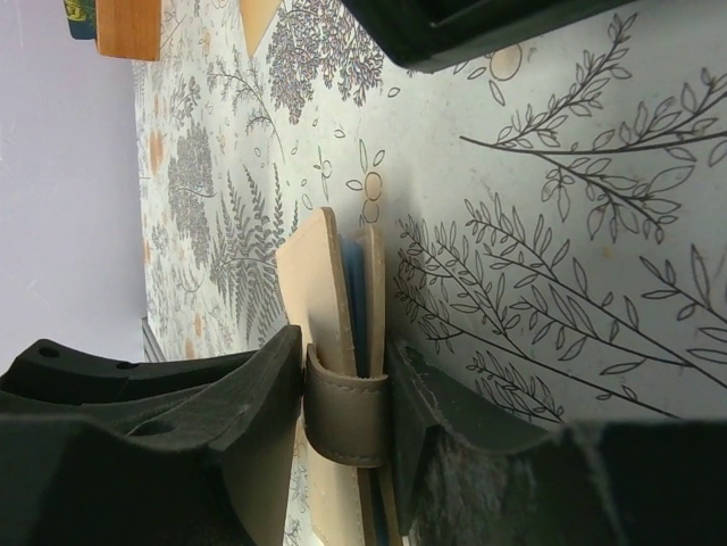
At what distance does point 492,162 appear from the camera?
11.3cm

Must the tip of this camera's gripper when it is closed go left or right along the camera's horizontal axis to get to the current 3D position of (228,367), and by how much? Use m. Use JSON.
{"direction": "left", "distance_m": 0.048}

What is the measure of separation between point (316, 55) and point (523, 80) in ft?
0.326

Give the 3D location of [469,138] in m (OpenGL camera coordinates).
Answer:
(0.025, 0.032, -0.118)

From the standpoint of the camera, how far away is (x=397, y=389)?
4.45 inches

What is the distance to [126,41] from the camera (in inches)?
15.80

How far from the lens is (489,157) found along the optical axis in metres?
0.114

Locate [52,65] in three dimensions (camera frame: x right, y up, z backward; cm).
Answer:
(-36.4, 24.3, -55.8)

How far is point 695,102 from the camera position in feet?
0.254

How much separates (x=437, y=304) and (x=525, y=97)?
2.19 inches

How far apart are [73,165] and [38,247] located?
0.372 ft

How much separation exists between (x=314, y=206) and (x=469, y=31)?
0.407 feet

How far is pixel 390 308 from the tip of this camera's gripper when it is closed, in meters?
0.018

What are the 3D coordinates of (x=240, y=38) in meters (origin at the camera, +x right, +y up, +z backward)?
(-0.062, 0.118, -0.245)

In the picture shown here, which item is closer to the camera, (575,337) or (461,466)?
(461,466)

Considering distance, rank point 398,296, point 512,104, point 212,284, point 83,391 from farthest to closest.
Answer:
1. point 212,284
2. point 83,391
3. point 398,296
4. point 512,104

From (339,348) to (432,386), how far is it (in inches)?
1.57

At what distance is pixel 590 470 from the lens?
3.2cm

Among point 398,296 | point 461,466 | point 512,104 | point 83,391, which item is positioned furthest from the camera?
point 83,391

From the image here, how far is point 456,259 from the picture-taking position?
12.6 centimetres

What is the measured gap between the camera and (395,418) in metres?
0.117

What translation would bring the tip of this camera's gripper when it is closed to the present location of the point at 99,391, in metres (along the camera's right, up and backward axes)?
(-0.101, -0.028, -0.046)

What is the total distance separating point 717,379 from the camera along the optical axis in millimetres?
78

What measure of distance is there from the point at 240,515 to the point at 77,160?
25.73 inches

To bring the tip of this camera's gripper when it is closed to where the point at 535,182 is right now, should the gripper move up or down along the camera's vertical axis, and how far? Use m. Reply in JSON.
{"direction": "up", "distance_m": 0.039}

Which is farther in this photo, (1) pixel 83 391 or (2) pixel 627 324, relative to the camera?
(1) pixel 83 391

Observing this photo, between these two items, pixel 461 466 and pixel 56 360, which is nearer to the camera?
pixel 461 466
